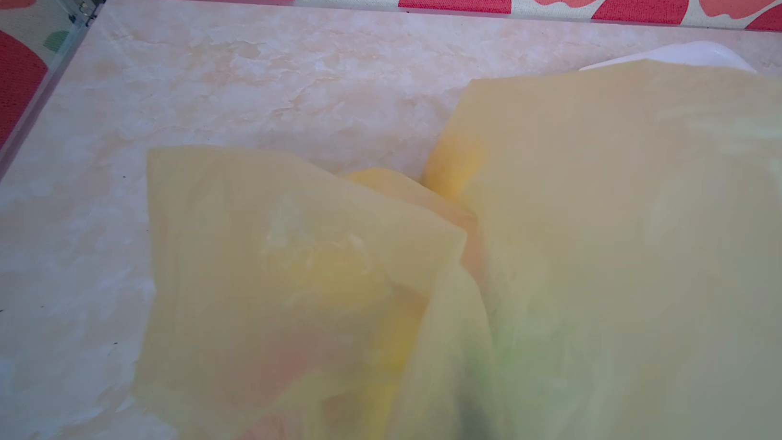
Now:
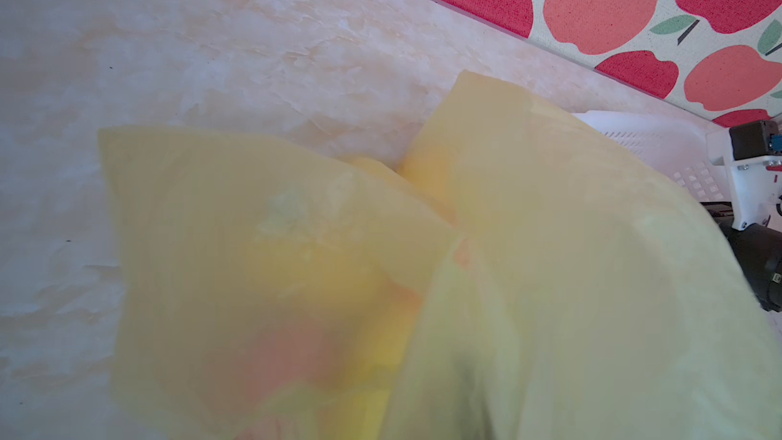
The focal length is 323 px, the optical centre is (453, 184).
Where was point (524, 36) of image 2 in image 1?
[506, 12]
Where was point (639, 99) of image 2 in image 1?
[649, 34]
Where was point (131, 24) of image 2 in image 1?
[134, 131]
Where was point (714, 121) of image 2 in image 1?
[748, 28]
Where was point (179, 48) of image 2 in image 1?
[178, 139]
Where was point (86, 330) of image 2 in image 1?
[143, 422]
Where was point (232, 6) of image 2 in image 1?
[216, 84]
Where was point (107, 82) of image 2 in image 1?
[123, 191]
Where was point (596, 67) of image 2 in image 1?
[593, 17]
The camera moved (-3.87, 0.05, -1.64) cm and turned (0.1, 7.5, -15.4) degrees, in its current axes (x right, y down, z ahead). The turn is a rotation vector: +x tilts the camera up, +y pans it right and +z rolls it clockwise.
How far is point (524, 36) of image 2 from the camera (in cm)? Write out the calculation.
In image 1: (506, 12)
Lens distortion: small, but non-square pixels can throw off triangulation
Estimated depth ~ 56.9 cm
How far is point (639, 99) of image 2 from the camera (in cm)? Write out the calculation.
In image 1: (649, 34)
Lens distortion: small, but non-square pixels can throw off triangulation
Estimated depth ~ 59.9 cm
